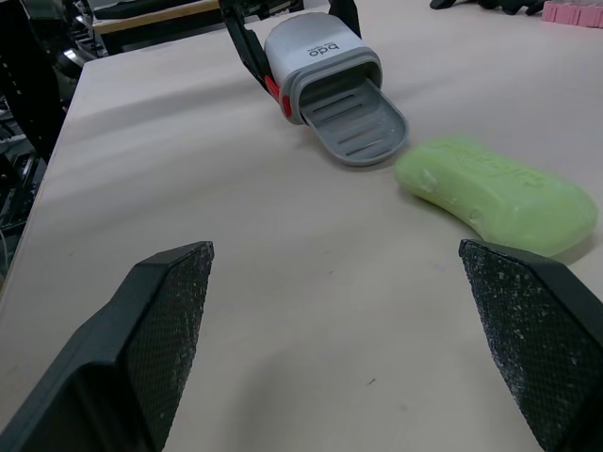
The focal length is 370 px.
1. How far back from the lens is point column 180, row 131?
about 31.9 centimeters
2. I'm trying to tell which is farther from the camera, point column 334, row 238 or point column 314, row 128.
point column 314, row 128
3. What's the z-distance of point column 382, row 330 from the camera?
about 13.3 centimeters
